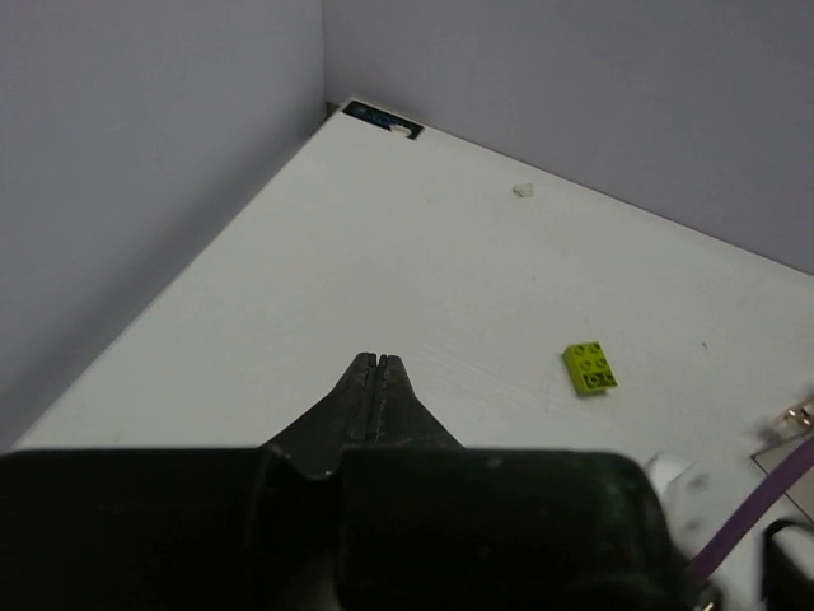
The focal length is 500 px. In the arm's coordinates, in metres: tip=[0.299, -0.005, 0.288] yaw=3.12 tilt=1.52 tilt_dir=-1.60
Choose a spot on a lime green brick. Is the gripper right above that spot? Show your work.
Lime green brick: at (592, 376)
Spot straight below the gripper: (337, 550)
Gap right in the picture ≈ 0.219 m
Gap up in the picture ≈ 0.148 m
Picture right, in the arm's axes = (cos(yaw), sin(yaw)) = (cos(3.12), sin(3.12)) = (-1.000, 0.022)
Picture up, in the arm's axes = (-sin(yaw), cos(yaw)) = (-0.022, -1.000)
Move = gap right × picture right + gap up × picture up = 0.219 × (-1.000, 0.022) + 0.148 × (-0.022, -1.000) = (-0.222, -0.143) m
Target = tip + move = (0.299, -0.005) + (-0.222, -0.143) = (0.077, -0.148) m
Length of the move = √((-0.222)² + (-0.143)²) = 0.264 m
Lined up (within 0.02 m)? 0.264 ≥ 0.02, so no
